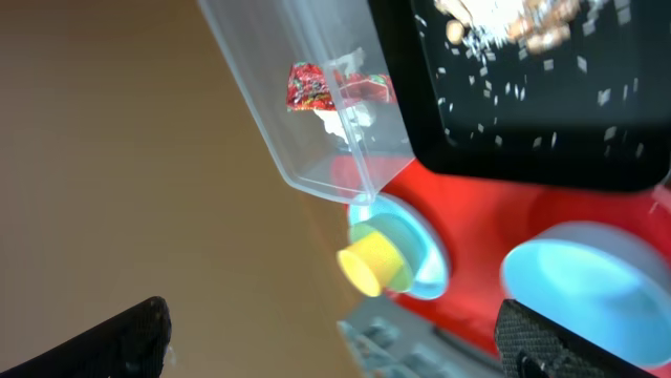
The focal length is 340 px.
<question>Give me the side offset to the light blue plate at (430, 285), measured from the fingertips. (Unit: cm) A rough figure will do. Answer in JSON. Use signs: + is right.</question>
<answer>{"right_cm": 14}</answer>
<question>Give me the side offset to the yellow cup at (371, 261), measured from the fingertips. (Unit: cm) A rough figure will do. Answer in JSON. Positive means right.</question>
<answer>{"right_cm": 5}</answer>
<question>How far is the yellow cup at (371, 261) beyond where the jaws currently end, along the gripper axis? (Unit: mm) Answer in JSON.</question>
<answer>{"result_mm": 287}</answer>
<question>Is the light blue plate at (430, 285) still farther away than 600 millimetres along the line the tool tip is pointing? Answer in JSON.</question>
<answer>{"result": false}</answer>
